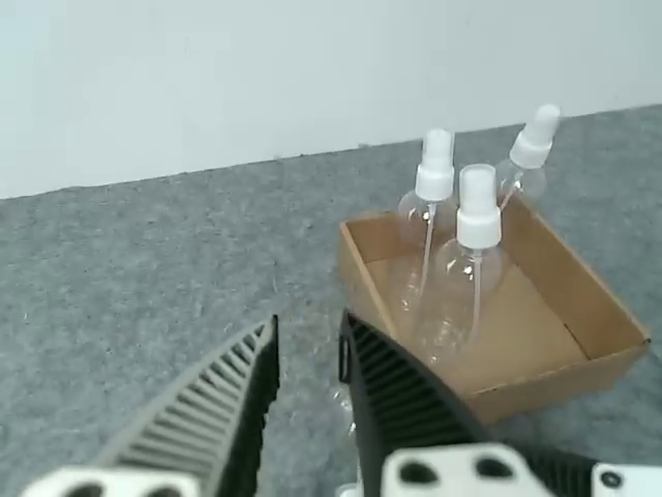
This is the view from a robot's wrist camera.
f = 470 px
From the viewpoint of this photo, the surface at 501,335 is 32 cm away.
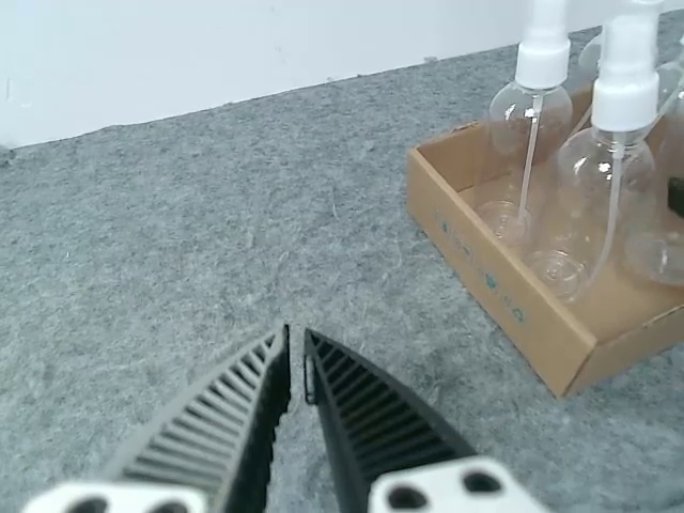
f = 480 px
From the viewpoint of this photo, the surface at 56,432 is 27 cm away.
